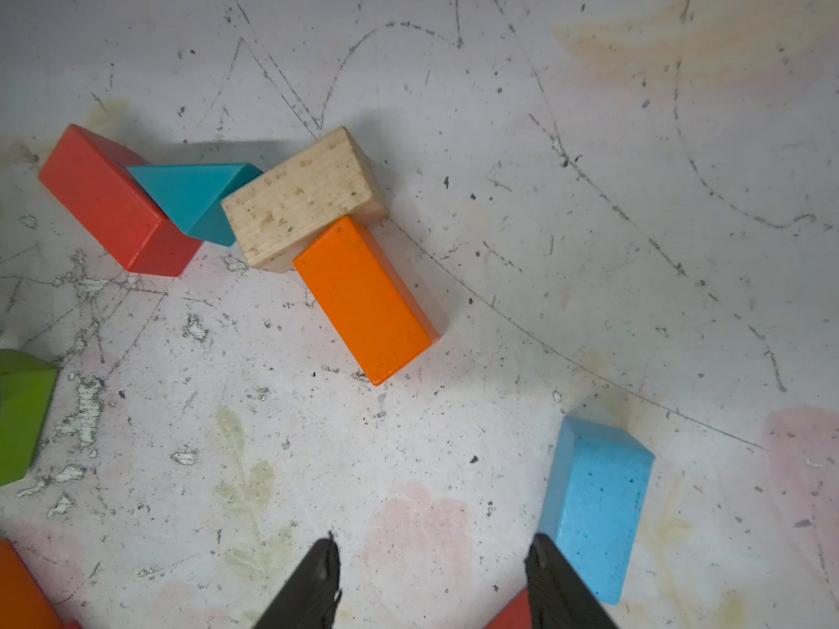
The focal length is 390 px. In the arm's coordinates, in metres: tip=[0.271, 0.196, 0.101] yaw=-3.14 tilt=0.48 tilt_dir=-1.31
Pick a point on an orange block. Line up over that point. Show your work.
Orange block: pixel (350, 277)
Where the gripper would land: (455, 456)
Error right in the picture ≈ -0.040 m
Error up in the picture ≈ 0.074 m
Picture right, in the arm's axes = (cos(yaw), sin(yaw)) = (cos(-3.14), sin(-3.14)) = (-1.000, -0.002)
Picture up, in the arm's axes = (-sin(yaw), cos(yaw)) = (0.002, -1.000)
Move = error right · picture right + error up · picture up = -0.040 · (-1.000, -0.002) + 0.074 · (0.002, -1.000) = (0.040, -0.074) m
Target = tip + move = (0.271, 0.196) + (0.040, -0.074) = (0.311, 0.122) m
Length of the move = √(0.040² + (-0.074)²) = 0.084 m
Lined up already (within 0.02 m)? 0.084 ≥ 0.02, so no
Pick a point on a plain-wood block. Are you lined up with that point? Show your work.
Plain-wood block: pixel (319, 188)
Where the gripper would land: (455, 456)
Error right in the picture ≈ -0.053 m
Error up in the picture ≈ 0.107 m
Picture right, in the arm's axes = (cos(yaw), sin(yaw)) = (cos(-3.14), sin(-3.14)) = (-1.000, -0.002)
Picture up, in the arm's axes = (-sin(yaw), cos(yaw)) = (0.002, -1.000)
Move = error right · picture right + error up · picture up = -0.053 · (-1.000, -0.002) + 0.107 · (0.002, -1.000) = (0.053, -0.107) m
Target = tip + move = (0.271, 0.196) + (0.053, -0.107) = (0.324, 0.089) m
Length of the move = √(0.053² + (-0.107)²) = 0.119 m
Lined up (within 0.02 m)? 0.119 ≥ 0.02, so no
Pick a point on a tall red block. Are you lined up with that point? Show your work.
Tall red block: pixel (85, 176)
Where the gripper would land: (455, 456)
Error right in the picture ≈ -0.159 m
Error up in the picture ≈ 0.116 m
Picture right, in the arm's axes = (cos(yaw), sin(yaw)) = (cos(-3.14), sin(-3.14)) = (-1.000, -0.002)
Picture up, in the arm's axes = (-sin(yaw), cos(yaw)) = (0.002, -1.000)
Move = error right · picture right + error up · picture up = -0.159 · (-1.000, -0.002) + 0.116 · (0.002, -1.000) = (0.159, -0.116) m
Target = tip + move = (0.271, 0.196) + (0.159, -0.116) = (0.430, 0.080) m
Length of the move = √(0.159² + (-0.116)²) = 0.197 m
Lined up (within 0.02 m)? 0.197 ≥ 0.02, so no
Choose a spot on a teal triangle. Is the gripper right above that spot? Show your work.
Teal triangle: pixel (188, 191)
Where the gripper would land: (455, 456)
Error right in the picture ≈ -0.110 m
Error up in the picture ≈ 0.108 m
Picture right, in the arm's axes = (cos(yaw), sin(yaw)) = (cos(-3.14), sin(-3.14)) = (-1.000, -0.002)
Picture up, in the arm's axes = (-sin(yaw), cos(yaw)) = (0.002, -1.000)
Move = error right · picture right + error up · picture up = -0.110 · (-1.000, -0.002) + 0.108 · (0.002, -1.000) = (0.110, -0.108) m
Target = tip + move = (0.271, 0.196) + (0.110, -0.108) = (0.381, 0.088) m
Length of the move = √(0.110² + (-0.108)²) = 0.154 m
Lined up (within 0.02 m)? 0.154 ≥ 0.02, so no
